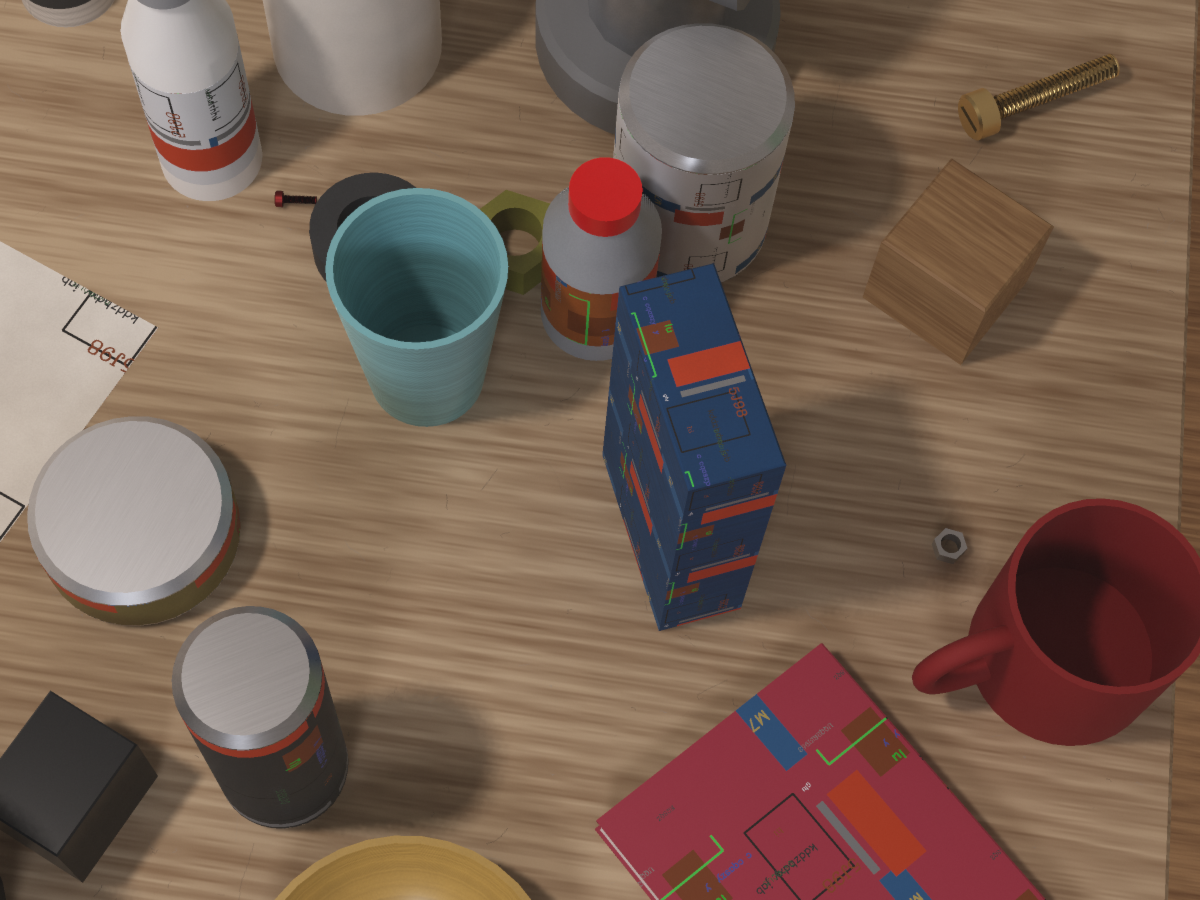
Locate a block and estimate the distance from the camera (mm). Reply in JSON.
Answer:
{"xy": [70, 785], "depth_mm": 786}

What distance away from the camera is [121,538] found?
844mm

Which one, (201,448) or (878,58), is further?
(878,58)

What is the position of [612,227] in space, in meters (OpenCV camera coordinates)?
(0.005, -0.091, 0.831)

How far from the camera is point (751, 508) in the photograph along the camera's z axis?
30.00 inches

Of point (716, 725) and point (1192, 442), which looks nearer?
point (716, 725)

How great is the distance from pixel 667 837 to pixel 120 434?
0.284m

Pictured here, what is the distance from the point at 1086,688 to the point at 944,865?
0.096 m

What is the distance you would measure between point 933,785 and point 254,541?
30.6 cm

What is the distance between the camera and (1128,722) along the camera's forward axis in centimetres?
84.6

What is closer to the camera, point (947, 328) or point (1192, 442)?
point (947, 328)

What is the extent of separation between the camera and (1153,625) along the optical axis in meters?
0.869

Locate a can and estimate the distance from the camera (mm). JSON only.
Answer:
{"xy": [706, 141], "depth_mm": 842}

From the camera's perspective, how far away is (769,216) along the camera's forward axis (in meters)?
0.922

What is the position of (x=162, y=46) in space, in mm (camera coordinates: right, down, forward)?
(-180, -166, 840)

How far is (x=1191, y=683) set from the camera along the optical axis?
61.41 inches

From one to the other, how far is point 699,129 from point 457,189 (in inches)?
6.10

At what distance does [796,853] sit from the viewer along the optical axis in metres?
0.822

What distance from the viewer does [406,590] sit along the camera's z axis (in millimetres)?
877
